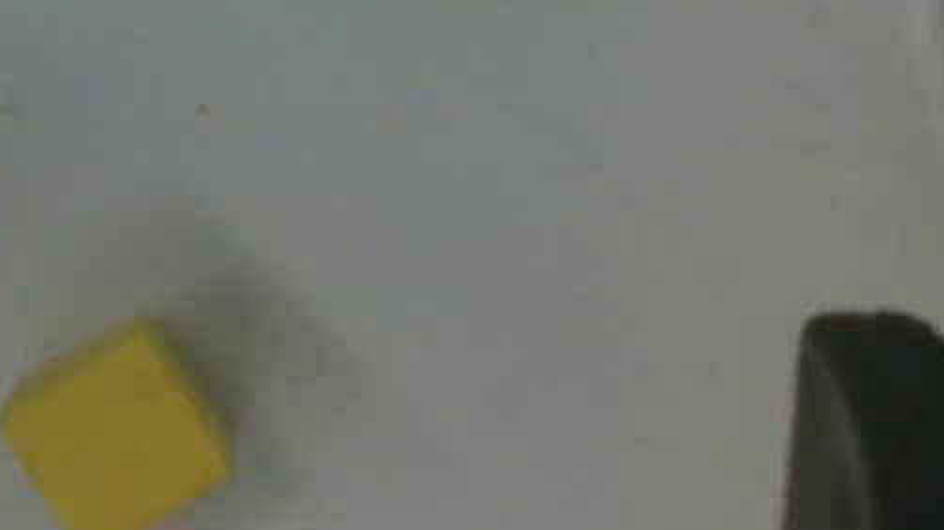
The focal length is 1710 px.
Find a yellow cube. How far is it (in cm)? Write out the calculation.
Pixel: (108, 421)
Edges: (64, 356), (167, 518)
Size in pixels = √((167 − 64)² + (518 − 356)²) = 192 px
Physical size ≈ 4.0 cm
Distance from the camera = focal length × physical size ÷ size in pixels = 1710 × 4.0 ÷ 192 = 35.6 cm
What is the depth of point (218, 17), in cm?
40.5
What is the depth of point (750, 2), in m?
0.416
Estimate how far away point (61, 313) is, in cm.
40.0
